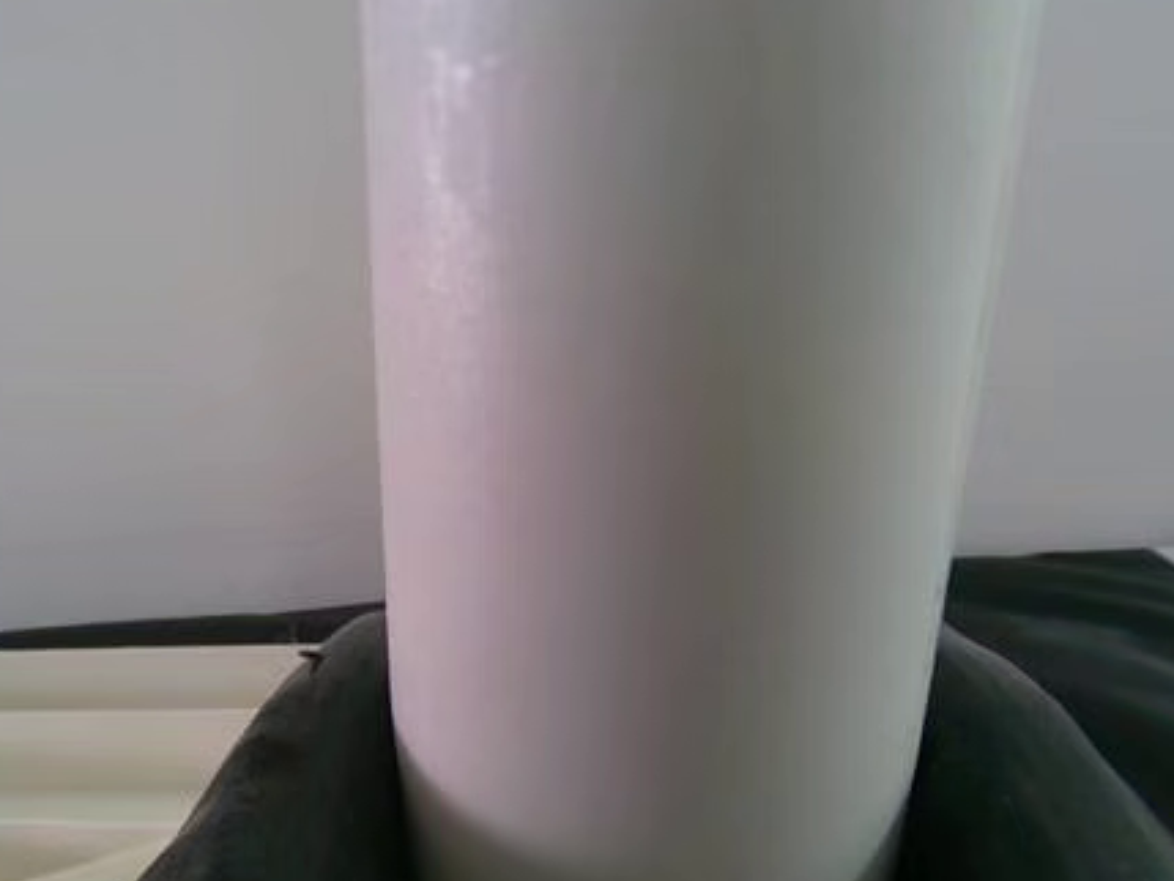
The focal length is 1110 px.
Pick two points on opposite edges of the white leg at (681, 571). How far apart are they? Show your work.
Real size ≈ 3.2 cm
Endpoints: (389, 571), (942, 571)
Size in pixels = 942 - 389 = 553 px
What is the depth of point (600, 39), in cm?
5.3
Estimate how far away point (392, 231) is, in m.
0.06
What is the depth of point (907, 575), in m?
0.06
